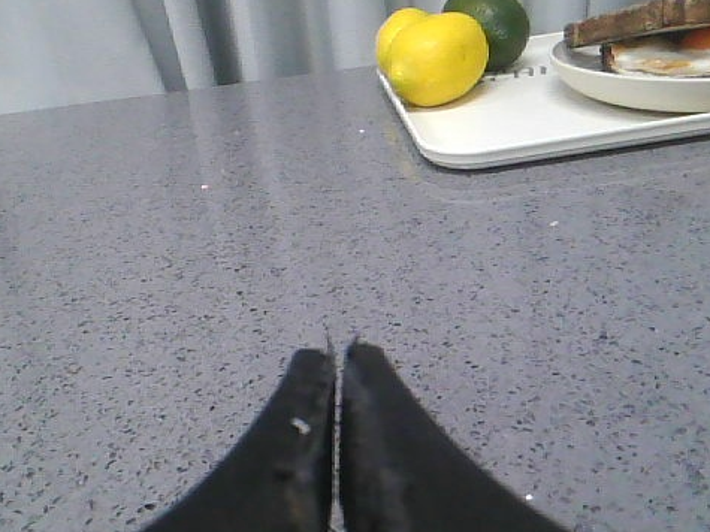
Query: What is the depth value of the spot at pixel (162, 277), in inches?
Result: 13.6 in
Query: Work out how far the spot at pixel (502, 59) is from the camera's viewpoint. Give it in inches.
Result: 22.6 in
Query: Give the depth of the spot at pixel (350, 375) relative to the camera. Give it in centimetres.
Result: 10.7 cm
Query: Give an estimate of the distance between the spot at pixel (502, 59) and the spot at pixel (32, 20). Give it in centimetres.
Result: 41.1 cm
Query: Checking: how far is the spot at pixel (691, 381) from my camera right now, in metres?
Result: 0.237 m
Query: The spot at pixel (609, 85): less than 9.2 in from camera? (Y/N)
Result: N
